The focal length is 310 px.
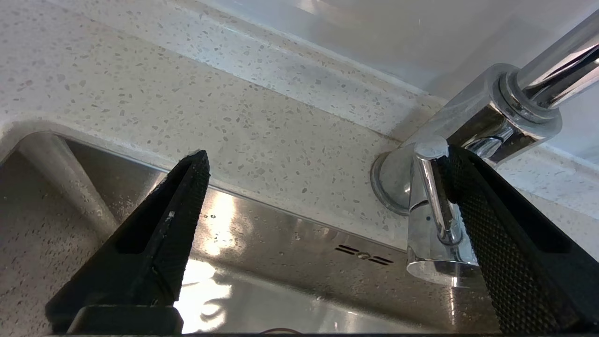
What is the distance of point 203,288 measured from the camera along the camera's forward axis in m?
0.378

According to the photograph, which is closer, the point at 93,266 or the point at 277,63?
the point at 93,266

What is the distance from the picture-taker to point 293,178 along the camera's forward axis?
213 millimetres

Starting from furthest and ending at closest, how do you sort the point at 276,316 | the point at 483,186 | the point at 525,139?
the point at 276,316, the point at 525,139, the point at 483,186

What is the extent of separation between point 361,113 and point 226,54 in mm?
107

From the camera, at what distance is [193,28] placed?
20.0 centimetres

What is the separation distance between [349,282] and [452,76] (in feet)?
0.715

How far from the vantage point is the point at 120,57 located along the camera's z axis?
204mm

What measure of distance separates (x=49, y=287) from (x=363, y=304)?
33.9cm

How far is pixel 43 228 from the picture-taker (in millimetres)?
248

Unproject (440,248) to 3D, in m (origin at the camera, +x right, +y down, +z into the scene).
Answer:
(0.068, 0.036, 0.145)

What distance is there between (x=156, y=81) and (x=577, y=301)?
22.9 cm

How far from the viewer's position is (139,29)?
0.681ft

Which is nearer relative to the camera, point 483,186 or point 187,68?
point 483,186

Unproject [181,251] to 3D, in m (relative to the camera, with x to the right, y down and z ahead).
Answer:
(-0.034, 0.023, 0.090)

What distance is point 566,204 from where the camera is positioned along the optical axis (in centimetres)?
27.8

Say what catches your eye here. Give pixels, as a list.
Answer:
- thin lever (433,197)

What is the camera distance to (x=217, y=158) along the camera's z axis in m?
0.202
